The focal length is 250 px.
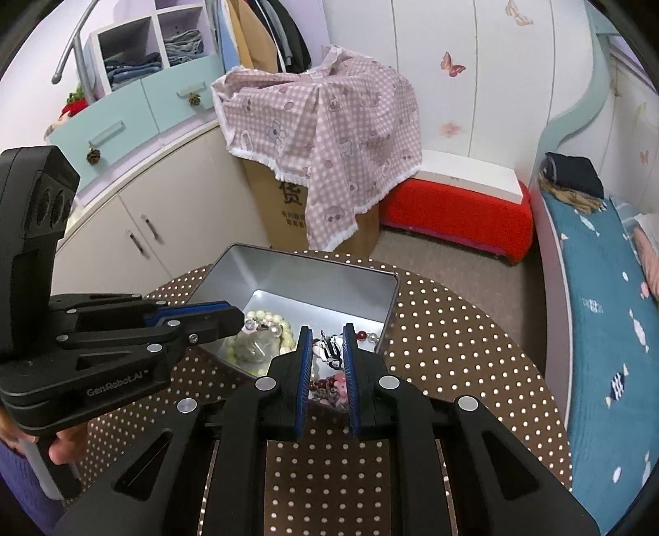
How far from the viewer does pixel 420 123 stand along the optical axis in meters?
1.10

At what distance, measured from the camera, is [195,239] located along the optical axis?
0.87 metres

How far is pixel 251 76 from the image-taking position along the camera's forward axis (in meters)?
0.71

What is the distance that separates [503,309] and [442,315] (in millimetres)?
996

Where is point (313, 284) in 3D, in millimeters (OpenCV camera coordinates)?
(-9, 8, 206)

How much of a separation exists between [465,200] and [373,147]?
47.7cm

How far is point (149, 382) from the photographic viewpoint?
76 millimetres

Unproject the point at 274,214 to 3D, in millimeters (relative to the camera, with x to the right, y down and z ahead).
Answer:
(-219, -263, 1074)

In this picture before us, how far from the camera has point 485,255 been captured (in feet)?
3.72

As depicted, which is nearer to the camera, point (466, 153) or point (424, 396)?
point (424, 396)

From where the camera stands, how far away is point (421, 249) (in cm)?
123.5

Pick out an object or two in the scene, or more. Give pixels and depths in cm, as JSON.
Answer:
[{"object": "silver metal tin", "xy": [288, 280], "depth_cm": 21.6}, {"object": "pink checked cloth", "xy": [325, 124], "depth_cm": 61.0}, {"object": "red bench", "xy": [453, 215], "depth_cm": 104.2}, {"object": "cardboard box", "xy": [288, 206], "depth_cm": 98.8}]

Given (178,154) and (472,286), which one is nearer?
(178,154)

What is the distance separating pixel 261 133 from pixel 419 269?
2.949ft

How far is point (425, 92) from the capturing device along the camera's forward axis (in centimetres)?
96.4

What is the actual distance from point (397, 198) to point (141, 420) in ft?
3.96

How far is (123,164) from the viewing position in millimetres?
596

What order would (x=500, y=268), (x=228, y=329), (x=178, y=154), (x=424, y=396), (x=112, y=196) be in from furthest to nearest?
(x=500, y=268)
(x=178, y=154)
(x=112, y=196)
(x=228, y=329)
(x=424, y=396)
